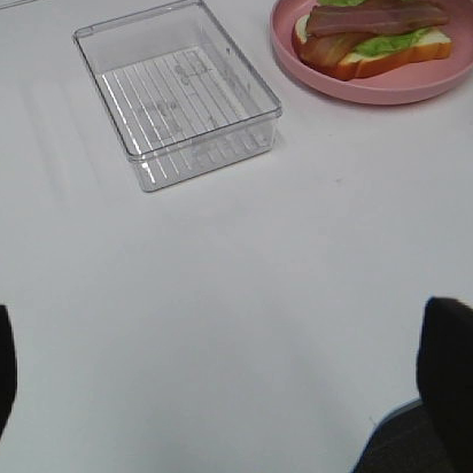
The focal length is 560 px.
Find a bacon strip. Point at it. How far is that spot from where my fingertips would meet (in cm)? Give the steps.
Where the fingertips would meet: pixel (214, 340), depth ≈ 12.1 cm
Bacon strip: pixel (384, 15), depth ≈ 55.6 cm
Forward = object depth - fingertip depth = 55.6 - 12.1 = 43.5 cm
Right of the fingertips ≈ 16.5 cm
Down from the fingertips ≈ -20.4 cm
Straight-line distance = √(forward² + right² + down²) = √(43.5² + 16.5² + (-20.4)²) = 50.8 cm
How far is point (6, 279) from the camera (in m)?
0.424
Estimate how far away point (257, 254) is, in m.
0.428
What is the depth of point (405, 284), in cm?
40.5
